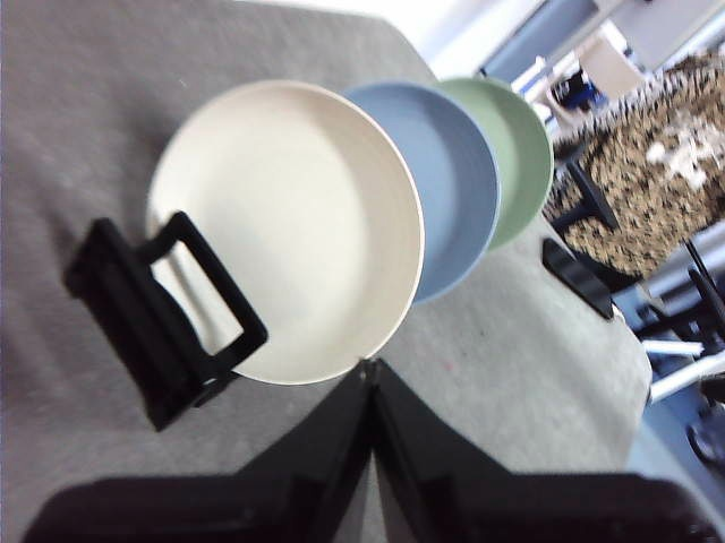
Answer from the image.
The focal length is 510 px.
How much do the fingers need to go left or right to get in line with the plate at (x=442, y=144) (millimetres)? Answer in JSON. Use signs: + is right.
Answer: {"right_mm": 61}
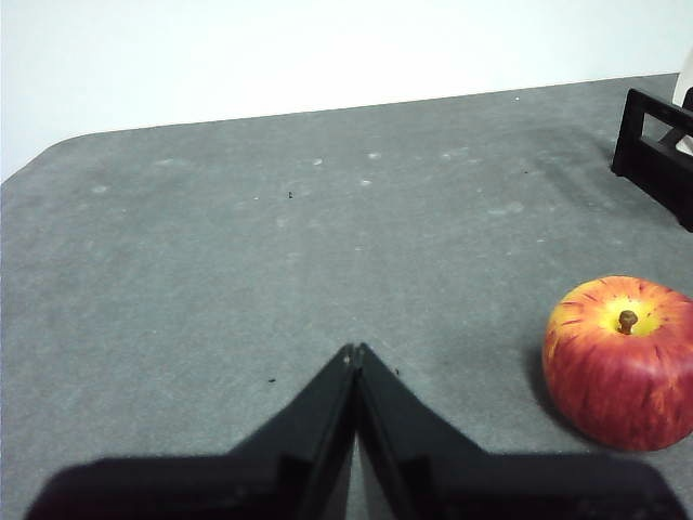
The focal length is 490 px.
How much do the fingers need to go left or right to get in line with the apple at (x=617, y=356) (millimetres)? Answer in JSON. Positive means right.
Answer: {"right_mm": 108}
